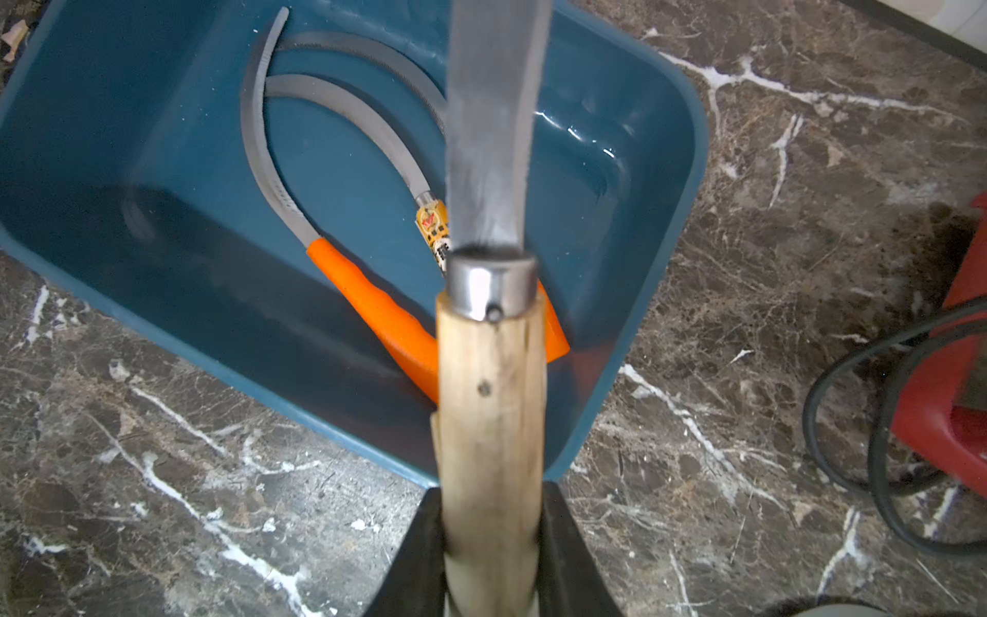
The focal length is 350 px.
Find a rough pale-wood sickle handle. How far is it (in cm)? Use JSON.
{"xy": [488, 422], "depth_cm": 6.1}
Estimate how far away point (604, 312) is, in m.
0.21
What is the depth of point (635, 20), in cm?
26.3
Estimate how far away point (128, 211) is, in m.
0.24
